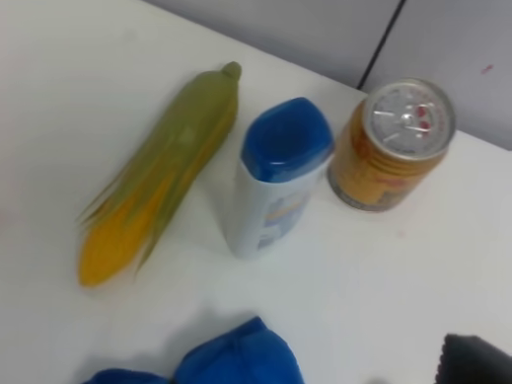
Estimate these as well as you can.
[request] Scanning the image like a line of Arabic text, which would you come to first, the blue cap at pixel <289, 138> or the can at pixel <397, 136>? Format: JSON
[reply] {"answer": "the can"}
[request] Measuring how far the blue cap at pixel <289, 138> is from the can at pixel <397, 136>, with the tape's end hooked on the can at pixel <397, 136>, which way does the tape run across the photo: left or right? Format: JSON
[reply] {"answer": "left"}
